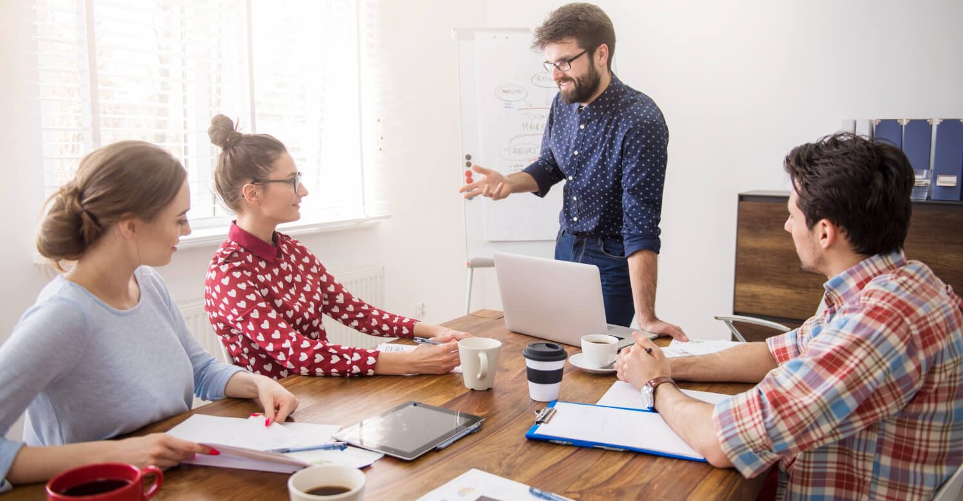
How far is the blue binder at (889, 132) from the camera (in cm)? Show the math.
Edge pixels: (872, 134), (902, 134)
Physical span ≈ 13.0 cm
Span in the image = 902 − 872 = 30 px
Focal length ≈ 710 px
Depth = focal length × physical span ÷ span in the image = 710 × 13.0 ÷ 30 = 307.7 cm
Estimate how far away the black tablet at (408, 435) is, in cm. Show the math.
Edge pixels: (334, 438), (483, 419)
Physical span ≈ 26.0 cm
Span in the image = √((483 − 334)² + (438 − 419)²) = 150 px
Depth = focal length × physical span ÷ span in the image = 710 × 26.0 ÷ 150 = 123.1 cm
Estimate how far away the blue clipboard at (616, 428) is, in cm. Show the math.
Edge pixels: (526, 434), (703, 457)
Physical span ≈ 30.2 cm
Span in the image = √((703 − 526)² + (457 − 434)²) = 178 px
Depth = focal length × physical span ÷ span in the image = 710 × 30.2 ÷ 178 = 120.5 cm
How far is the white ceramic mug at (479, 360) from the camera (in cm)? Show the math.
Edge pixels: (479, 337), (479, 390)
Physical span ≈ 11.0 cm
Span in the image = 390 − 337 = 53 px
Depth = focal length × physical span ÷ span in the image = 710 × 11.0 ÷ 53 = 147.4 cm
